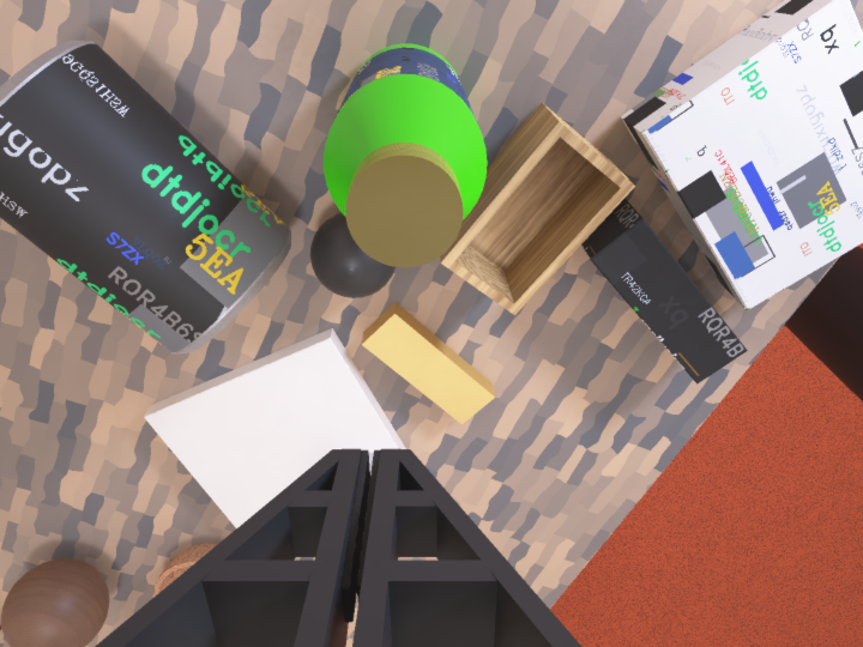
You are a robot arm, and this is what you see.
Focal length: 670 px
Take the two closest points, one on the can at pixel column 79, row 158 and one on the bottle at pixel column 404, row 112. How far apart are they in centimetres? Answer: around 4.3 cm
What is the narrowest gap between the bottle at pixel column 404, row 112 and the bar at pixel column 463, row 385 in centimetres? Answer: around 7.2 cm
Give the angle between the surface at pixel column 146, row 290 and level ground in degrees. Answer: around 7°
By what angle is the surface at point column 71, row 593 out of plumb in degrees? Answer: around 14°
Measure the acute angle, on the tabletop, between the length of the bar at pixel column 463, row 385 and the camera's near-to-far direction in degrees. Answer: around 42°
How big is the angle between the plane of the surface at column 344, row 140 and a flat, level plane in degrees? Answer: around 66°
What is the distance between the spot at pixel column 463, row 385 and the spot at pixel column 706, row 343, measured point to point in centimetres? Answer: around 12.1 cm
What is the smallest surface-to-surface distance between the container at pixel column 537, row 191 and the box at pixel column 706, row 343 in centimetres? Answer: around 1.1 cm
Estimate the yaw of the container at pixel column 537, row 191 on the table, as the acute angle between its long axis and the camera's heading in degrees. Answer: around 41°
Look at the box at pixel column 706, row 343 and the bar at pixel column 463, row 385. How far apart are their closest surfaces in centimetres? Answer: around 8.5 cm
